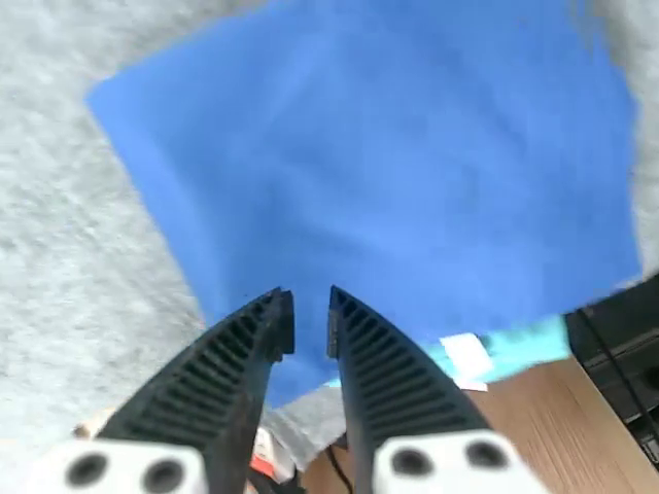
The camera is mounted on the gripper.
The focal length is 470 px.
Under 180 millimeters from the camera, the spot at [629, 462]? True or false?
False
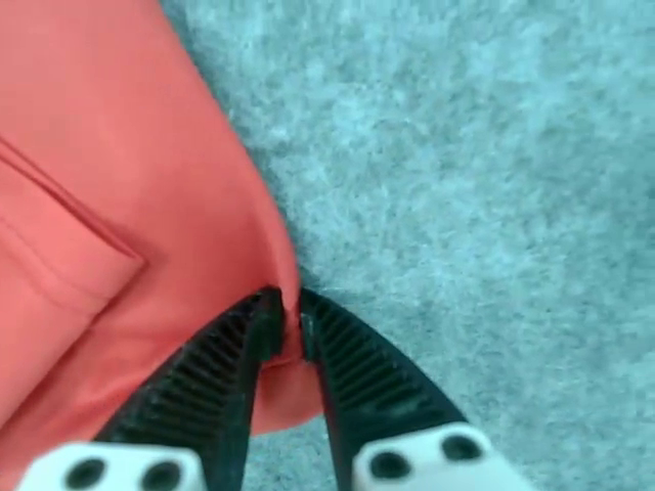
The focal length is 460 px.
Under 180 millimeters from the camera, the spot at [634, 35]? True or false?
True
